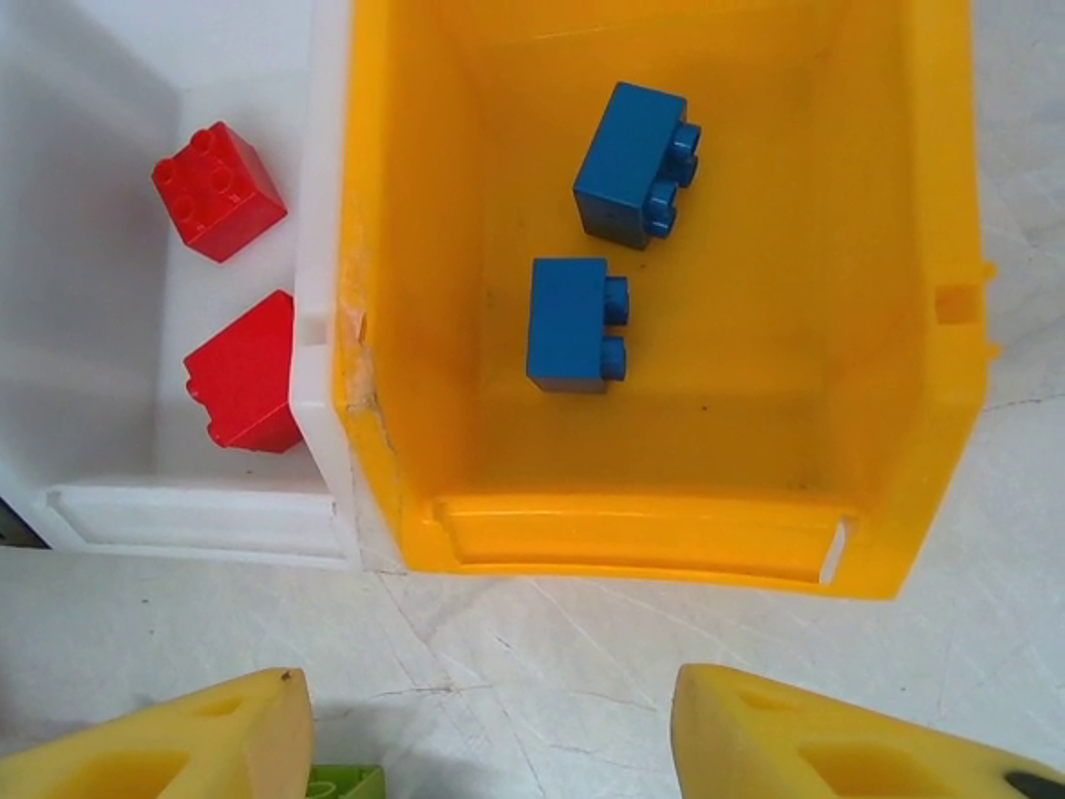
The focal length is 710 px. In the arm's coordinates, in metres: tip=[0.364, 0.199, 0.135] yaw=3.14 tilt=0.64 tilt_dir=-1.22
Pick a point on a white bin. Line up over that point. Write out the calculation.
White bin: at (179, 516)
Where the gripper would land: (593, 609)
Offset right in the image ≈ -0.111 m
Offset up in the image ≈ 0.029 m
Image right, in the arm's axes = (cos(yaw), sin(yaw)) = (cos(3.14), sin(3.14)) = (-1.000, 0.002)
Image up, in the arm's axes = (-sin(yaw), cos(yaw)) = (-0.002, -1.000)
Move = offset right × image right + offset up × image up = -0.111 × (-1.000, 0.002) + 0.029 × (-0.002, -1.000) = (0.111, -0.029) m
Target = tip + move = (0.364, 0.199) + (0.111, -0.029) = (0.475, 0.170) m
Distance to move = √(0.111² + (-0.029)²) = 0.115 m
Already lined up (within 0.02 m)? 0.115 ≥ 0.02, so no
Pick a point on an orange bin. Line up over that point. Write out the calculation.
Orange bin: at (631, 534)
Where the gripper would land: (593, 609)
Offset right in the image ≈ 0.014 m
Offset up in the image ≈ 0.022 m
Image right, in the arm's axes = (cos(yaw), sin(yaw)) = (cos(3.14), sin(3.14)) = (-1.000, 0.002)
Image up, in the arm's axes = (-sin(yaw), cos(yaw)) = (-0.002, -1.000)
Move = offset right × image right + offset up × image up = 0.014 × (-1.000, 0.002) + 0.022 × (-0.002, -1.000) = (-0.014, -0.022) m
Target = tip + move = (0.364, 0.199) + (-0.014, -0.022) = (0.350, 0.177) m
Distance to move = √((-0.014)² + (-0.022)²) = 0.026 m
Already lined up (within 0.02 m)? 0.026 ≥ 0.02, so no
